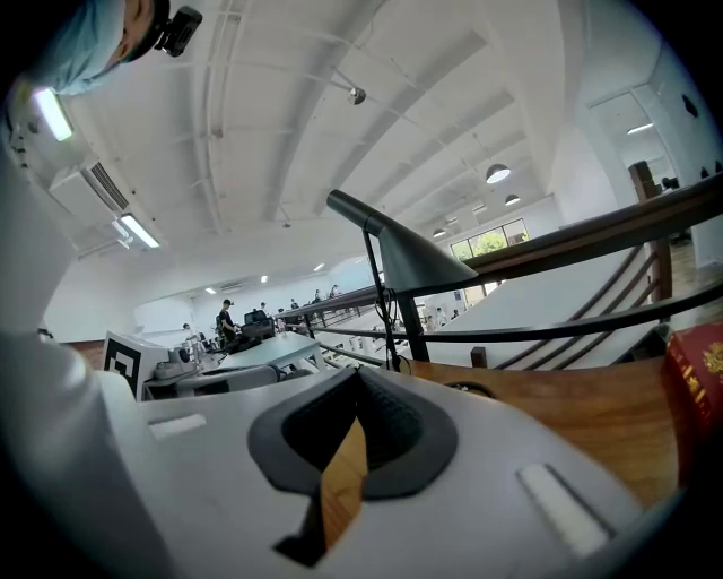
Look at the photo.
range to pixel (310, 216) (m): 4.8
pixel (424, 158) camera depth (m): 3.4
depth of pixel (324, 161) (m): 3.1
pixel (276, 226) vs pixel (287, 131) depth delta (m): 2.4
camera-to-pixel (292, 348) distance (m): 1.2
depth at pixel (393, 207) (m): 5.4
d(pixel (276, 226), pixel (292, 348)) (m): 4.3
